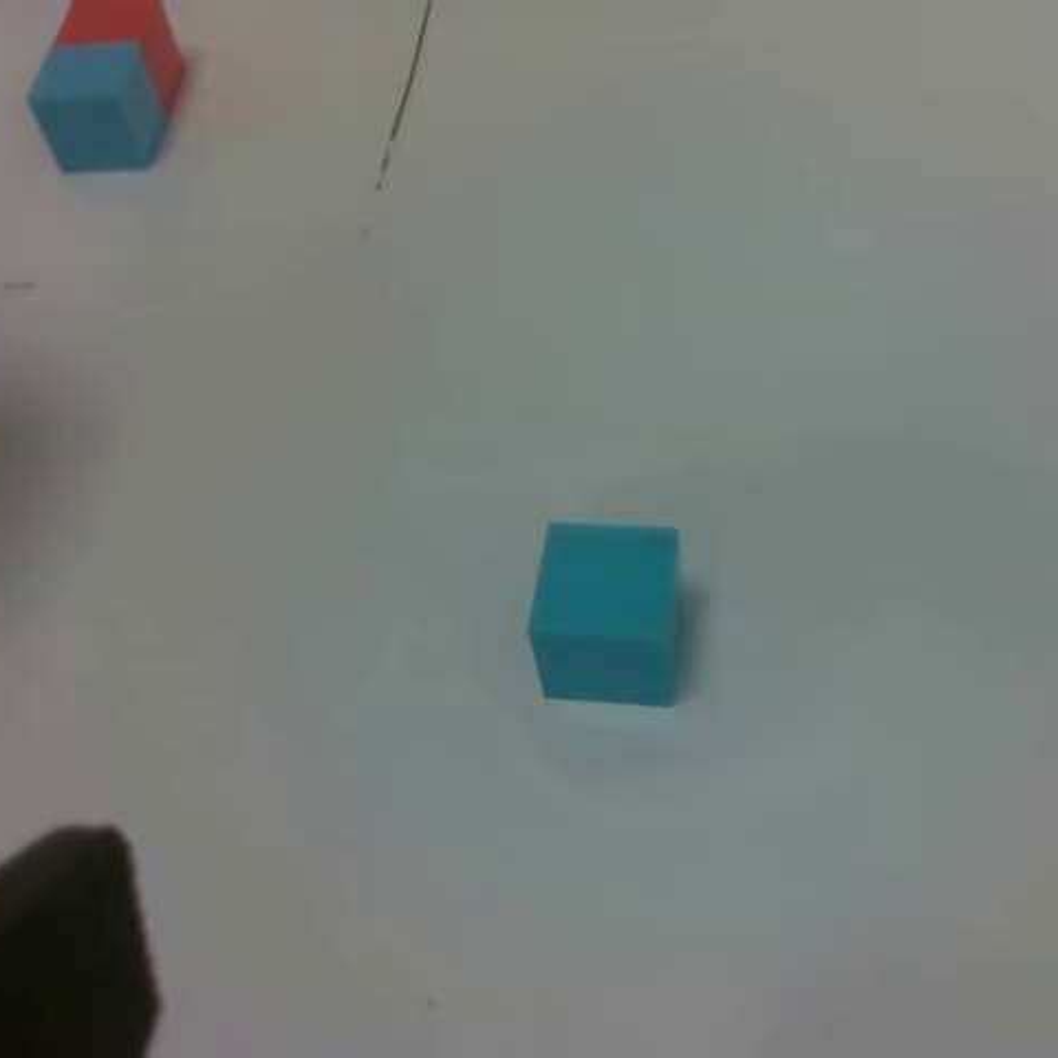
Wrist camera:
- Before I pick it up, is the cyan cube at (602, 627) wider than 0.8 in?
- yes
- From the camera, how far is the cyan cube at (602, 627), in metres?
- approx. 0.382 m
